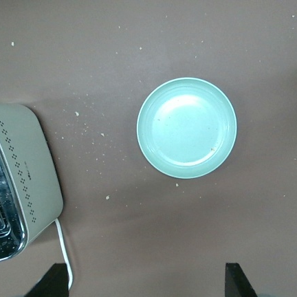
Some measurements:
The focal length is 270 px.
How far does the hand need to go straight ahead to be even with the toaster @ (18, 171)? 9.8 inches
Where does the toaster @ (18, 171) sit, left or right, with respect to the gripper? left
